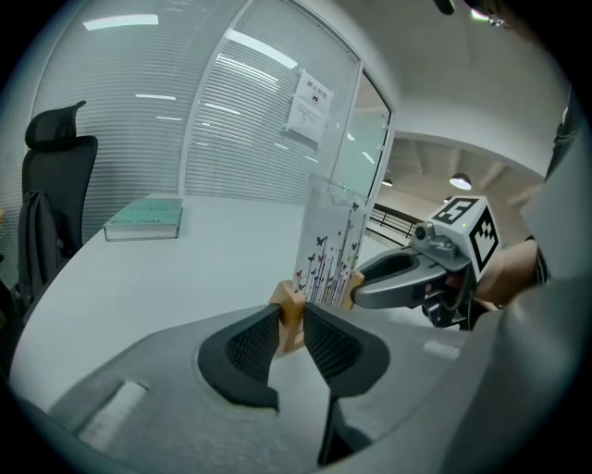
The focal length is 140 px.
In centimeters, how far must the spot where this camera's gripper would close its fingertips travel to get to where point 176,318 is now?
15.3

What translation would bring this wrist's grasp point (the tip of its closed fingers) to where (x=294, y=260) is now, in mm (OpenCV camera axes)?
(-7, 5, 204)

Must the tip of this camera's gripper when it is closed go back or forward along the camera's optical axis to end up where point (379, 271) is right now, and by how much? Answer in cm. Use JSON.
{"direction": "forward", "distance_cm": 6.5}

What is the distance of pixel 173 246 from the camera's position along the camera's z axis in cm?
23.6

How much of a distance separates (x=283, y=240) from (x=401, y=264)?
11.74 inches

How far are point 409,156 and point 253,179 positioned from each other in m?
5.119

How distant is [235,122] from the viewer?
24.18 inches

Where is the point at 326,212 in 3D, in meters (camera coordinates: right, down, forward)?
(0.027, -0.019, 0.115)

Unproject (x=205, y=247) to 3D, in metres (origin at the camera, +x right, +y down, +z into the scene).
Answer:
(-0.187, 0.027, 0.268)

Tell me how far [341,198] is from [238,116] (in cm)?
86.1

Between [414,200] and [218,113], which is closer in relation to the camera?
[218,113]

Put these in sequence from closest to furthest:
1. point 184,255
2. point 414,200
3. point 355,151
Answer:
point 184,255, point 355,151, point 414,200

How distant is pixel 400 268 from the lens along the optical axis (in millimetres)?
163

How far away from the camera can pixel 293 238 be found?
0.429 metres

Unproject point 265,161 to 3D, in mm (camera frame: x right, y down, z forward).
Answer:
(-181, -462, 810)

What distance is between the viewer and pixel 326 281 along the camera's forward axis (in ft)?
0.418

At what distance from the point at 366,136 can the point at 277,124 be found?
1.219 meters

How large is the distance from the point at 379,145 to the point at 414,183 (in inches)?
165.40

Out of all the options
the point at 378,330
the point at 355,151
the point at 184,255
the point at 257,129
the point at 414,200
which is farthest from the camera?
the point at 414,200

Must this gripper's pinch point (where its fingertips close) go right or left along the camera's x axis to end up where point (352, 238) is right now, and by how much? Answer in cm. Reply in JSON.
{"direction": "right", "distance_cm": 5.2}

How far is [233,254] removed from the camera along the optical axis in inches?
10.89

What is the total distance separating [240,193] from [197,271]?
2.300 feet

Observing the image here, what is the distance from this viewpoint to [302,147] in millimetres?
910

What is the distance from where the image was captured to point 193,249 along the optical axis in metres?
0.250

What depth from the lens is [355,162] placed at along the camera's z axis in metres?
1.395

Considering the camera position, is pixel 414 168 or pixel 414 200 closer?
pixel 414 168
